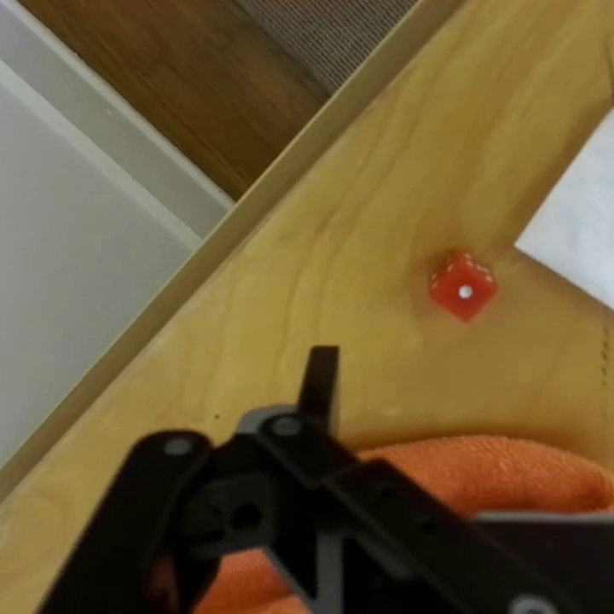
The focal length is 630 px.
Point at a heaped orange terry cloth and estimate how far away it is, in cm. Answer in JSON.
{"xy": [483, 472], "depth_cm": 21.1}
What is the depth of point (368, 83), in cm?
20.5
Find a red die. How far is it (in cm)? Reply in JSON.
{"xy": [460, 284], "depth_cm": 18.7}
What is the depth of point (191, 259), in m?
0.245
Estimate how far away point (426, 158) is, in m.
0.184
